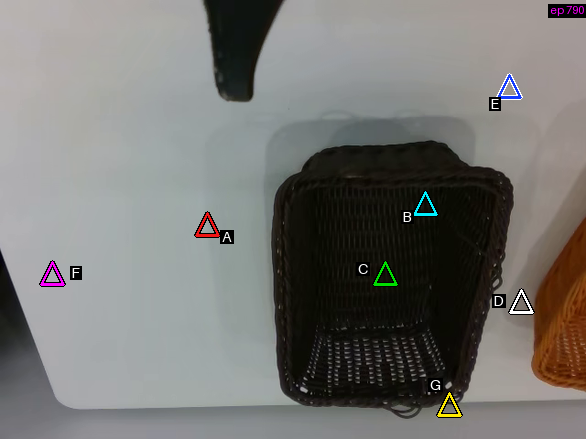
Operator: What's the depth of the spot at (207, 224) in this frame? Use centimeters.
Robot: 57.8
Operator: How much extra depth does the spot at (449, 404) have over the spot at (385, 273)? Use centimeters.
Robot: 17.6
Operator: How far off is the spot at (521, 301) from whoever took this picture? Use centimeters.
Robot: 64.4
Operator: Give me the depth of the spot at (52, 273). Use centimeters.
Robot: 61.2
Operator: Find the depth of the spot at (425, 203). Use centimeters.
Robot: 56.0
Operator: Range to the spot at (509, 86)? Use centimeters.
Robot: 49.8
